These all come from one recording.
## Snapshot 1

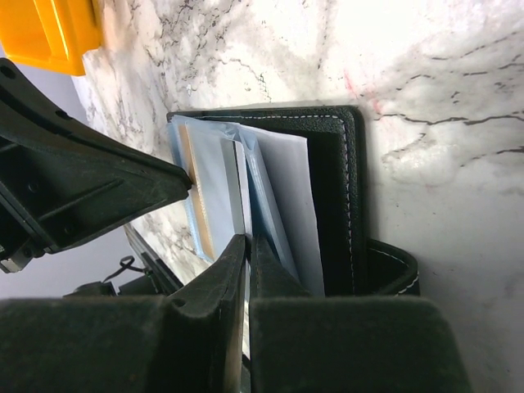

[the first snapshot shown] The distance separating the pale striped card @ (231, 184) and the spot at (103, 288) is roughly 44.6 cm.
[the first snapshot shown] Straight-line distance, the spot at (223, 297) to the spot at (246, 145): 6.7 cm.
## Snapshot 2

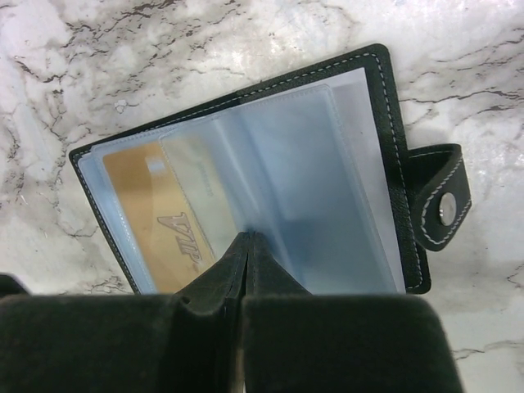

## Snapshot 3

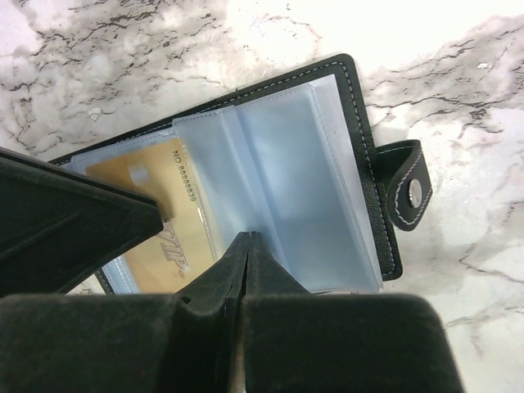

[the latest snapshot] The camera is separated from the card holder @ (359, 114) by 13.3 cm.
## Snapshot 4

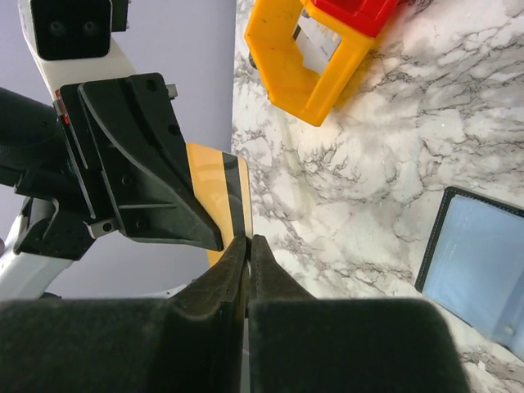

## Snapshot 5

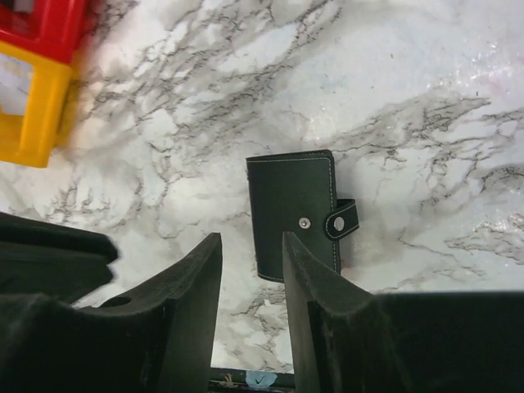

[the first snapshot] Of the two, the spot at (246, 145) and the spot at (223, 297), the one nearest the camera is the spot at (223, 297).
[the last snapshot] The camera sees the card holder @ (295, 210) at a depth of 24.6 cm.
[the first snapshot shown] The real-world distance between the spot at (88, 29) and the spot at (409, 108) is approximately 32.2 cm.
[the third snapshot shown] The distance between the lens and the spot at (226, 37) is 13.4 cm.
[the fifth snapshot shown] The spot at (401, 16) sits 21.9 cm from the camera.
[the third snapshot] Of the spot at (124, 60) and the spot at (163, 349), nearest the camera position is the spot at (163, 349).
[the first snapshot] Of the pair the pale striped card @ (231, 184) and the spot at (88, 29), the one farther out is the spot at (88, 29).
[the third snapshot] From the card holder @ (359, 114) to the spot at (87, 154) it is 12.5 cm.
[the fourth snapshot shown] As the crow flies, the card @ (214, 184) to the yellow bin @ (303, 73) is 32.6 cm.
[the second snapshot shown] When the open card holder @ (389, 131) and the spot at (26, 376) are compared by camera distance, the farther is the open card holder @ (389, 131).
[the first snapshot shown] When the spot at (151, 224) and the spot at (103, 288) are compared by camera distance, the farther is the spot at (103, 288).
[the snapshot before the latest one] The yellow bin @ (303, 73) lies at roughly 43.4 cm from the camera.
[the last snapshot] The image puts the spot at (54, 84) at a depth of 31.9 cm.
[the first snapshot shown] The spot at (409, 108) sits 7.5 cm from the camera.
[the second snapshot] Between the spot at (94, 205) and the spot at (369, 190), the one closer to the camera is the spot at (369, 190).
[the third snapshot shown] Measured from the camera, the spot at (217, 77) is 14.0 cm away.
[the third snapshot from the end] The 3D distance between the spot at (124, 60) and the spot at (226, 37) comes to 4.9 cm.
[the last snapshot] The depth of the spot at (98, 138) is 35.4 cm.
